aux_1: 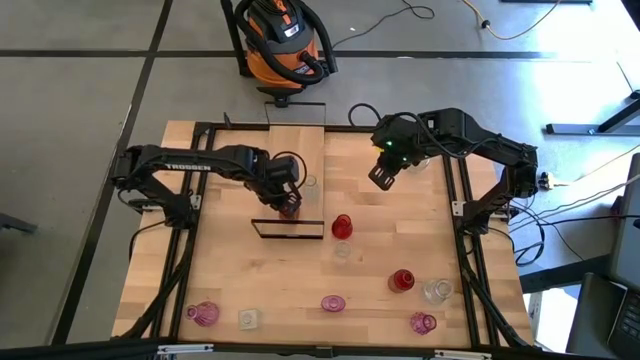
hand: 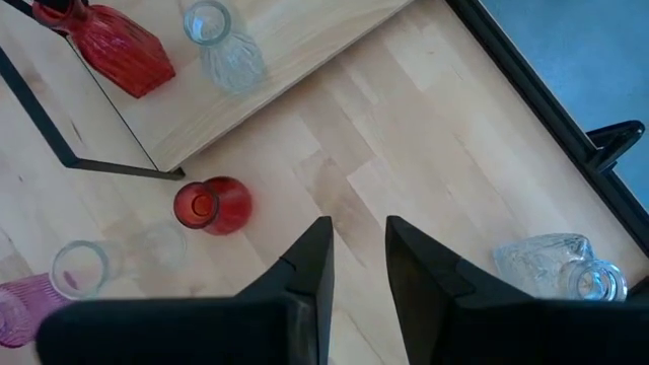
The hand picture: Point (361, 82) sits 41.4 cm from the camera.
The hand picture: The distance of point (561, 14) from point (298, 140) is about 144.8 cm.
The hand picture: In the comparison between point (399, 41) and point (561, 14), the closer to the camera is point (399, 41).
